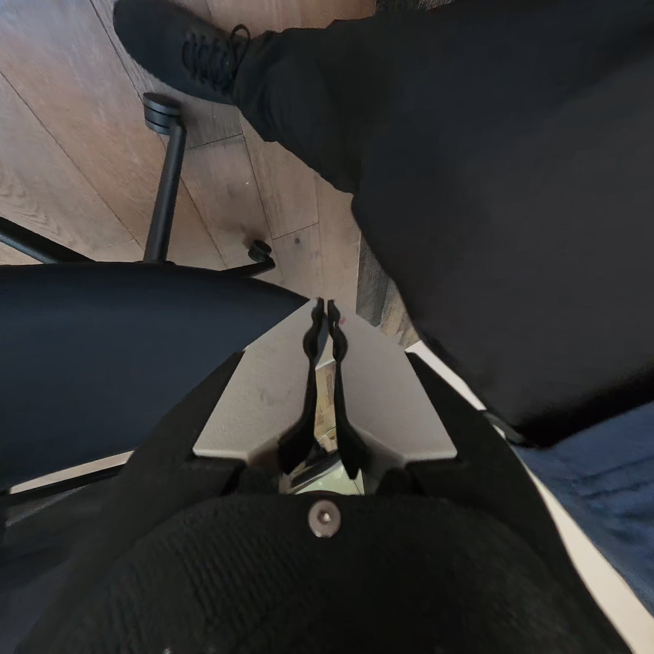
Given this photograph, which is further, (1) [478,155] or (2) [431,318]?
(2) [431,318]

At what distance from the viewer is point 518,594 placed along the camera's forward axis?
1.63 inches

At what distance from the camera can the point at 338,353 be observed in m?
0.104

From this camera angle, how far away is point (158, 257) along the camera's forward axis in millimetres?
544

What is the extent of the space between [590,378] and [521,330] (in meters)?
0.047

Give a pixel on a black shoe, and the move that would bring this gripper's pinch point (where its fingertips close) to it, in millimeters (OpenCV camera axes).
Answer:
(184, 53), offset (-232, -430, 294)

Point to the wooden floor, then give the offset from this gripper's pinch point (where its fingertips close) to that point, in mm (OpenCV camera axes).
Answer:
[71,141], offset (-467, -323, 349)

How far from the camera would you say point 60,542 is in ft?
1.438

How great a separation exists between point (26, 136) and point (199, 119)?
288 mm

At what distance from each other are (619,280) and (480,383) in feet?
0.391

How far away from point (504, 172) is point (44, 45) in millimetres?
674

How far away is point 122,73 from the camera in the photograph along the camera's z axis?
1.542 feet

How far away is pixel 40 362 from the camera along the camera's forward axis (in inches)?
11.34

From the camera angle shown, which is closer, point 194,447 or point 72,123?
point 194,447

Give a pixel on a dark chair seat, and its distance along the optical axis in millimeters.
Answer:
[124,336], 317 millimeters

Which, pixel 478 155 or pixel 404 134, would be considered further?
pixel 404 134

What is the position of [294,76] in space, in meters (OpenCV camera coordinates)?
(-0.043, -0.332, 0.363)

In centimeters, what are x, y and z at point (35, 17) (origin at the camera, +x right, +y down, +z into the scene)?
(-41.7, -44.3, 39.3)

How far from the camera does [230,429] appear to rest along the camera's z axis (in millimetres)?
70

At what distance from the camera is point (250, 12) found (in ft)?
1.594
